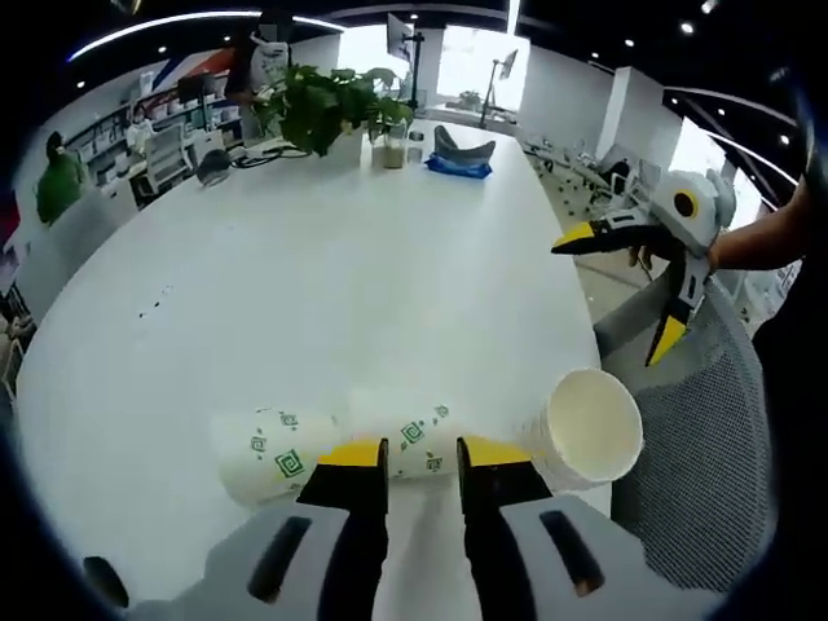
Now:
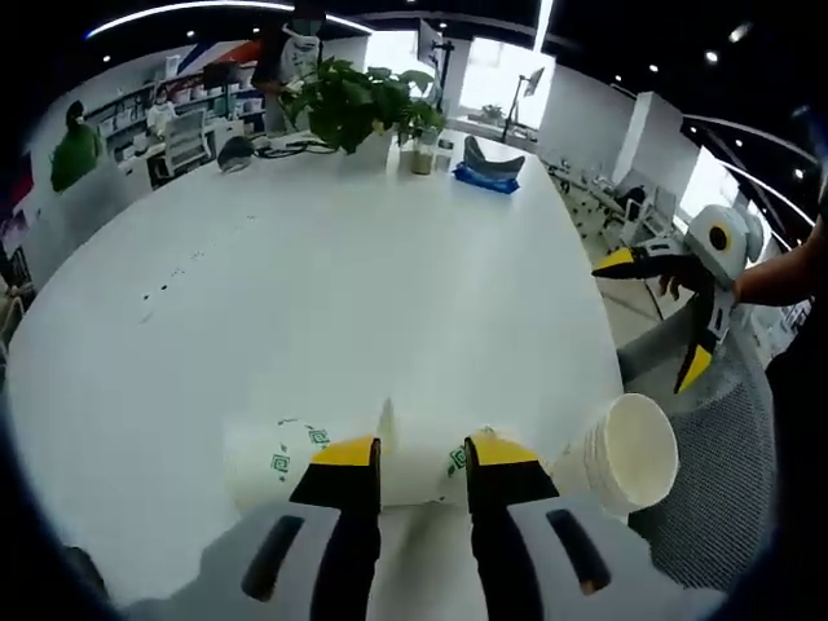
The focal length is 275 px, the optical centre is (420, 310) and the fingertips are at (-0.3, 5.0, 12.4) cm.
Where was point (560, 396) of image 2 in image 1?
[530, 374]
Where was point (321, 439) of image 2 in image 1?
[291, 422]
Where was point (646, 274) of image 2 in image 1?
[611, 247]
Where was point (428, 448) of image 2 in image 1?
[381, 425]
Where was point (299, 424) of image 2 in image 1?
[273, 411]
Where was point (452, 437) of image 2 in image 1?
[408, 416]
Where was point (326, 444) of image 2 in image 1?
[295, 426]
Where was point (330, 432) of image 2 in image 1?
[298, 415]
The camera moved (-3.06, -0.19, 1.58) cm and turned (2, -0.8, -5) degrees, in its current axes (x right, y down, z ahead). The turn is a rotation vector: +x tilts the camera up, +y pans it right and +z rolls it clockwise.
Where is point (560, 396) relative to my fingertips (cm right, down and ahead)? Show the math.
In image 1: (530, 374)
Lens distortion: too large to triangulate
Depth by eye: about 24.3 cm
Right of the camera: about 14.3 cm
Down from the camera: about 8.8 cm
From the fingertips = (right, down, depth) - fingertips = (14.3, 8.8, 24.3) - (-0.3, 5.0, 12.4) = (14.6, 3.8, 11.9) cm
Between the fingers? no
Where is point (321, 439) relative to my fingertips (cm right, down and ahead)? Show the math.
In image 1: (291, 422)
Lens distortion: too large to triangulate
Depth by eye: about 13.3 cm
Right of the camera: about -5.5 cm
Down from the camera: about 7.2 cm
From the fingertips = (right, down, depth) - fingertips = (-5.5, 7.2, 13.3) - (-0.3, 5.0, 12.4) = (-5.2, 2.2, 0.9) cm
Between the fingers? no
